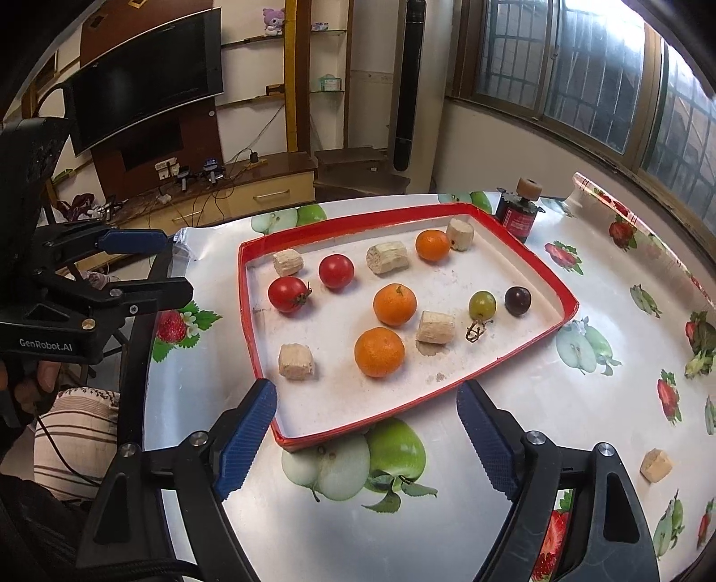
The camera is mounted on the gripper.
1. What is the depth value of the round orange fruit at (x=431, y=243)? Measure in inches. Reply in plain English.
From where the picture was taken, the round orange fruit at (x=431, y=243) is about 10.7 inches away.
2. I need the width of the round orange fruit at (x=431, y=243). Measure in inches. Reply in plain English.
Measured across, the round orange fruit at (x=431, y=243) comes to 1.4 inches.
